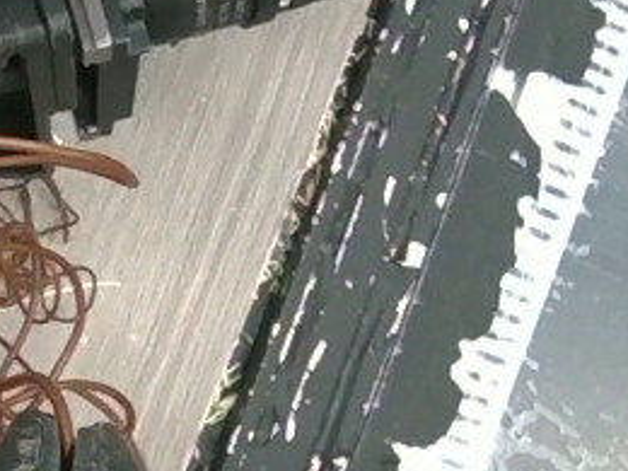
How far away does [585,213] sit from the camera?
0.563m

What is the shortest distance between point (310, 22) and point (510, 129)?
0.370 ft

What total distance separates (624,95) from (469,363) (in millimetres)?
155

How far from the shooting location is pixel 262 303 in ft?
1.672

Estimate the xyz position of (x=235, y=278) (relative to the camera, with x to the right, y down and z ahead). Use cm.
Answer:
(-3.8, 2.1, 50.0)

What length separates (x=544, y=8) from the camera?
0.555 meters

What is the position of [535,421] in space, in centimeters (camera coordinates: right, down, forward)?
(10.7, 9.4, 55.3)

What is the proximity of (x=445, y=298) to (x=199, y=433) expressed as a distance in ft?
0.453

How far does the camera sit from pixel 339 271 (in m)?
0.519

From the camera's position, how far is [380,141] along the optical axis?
529 millimetres

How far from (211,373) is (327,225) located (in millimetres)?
90

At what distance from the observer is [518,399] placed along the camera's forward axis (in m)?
0.550

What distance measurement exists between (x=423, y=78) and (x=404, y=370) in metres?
0.142

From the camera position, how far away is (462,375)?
539 millimetres

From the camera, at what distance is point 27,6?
21.2 centimetres

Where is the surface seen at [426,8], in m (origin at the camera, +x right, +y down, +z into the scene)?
(0.051, -0.109, 0.536)

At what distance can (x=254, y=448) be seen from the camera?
0.504 meters

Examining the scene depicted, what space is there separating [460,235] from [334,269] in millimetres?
65
